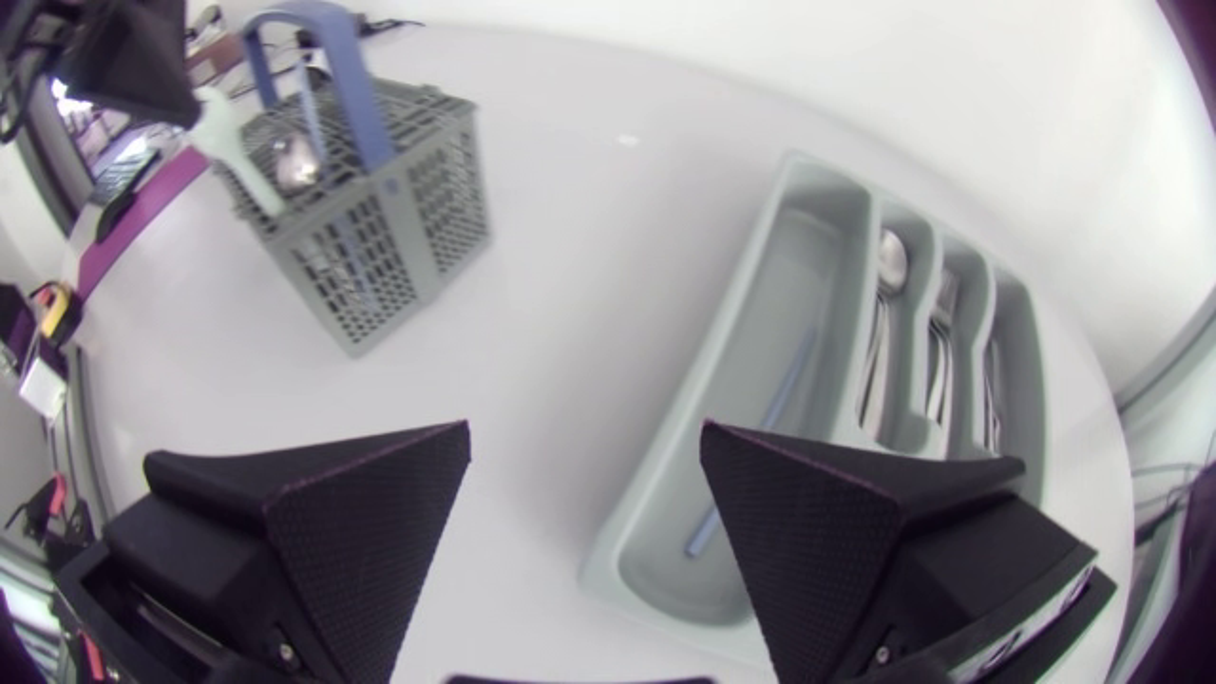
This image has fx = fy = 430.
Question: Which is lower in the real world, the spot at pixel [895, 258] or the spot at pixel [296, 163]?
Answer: spot at pixel [895, 258]

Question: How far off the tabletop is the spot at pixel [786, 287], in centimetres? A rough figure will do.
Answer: 0

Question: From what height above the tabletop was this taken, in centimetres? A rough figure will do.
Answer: 23

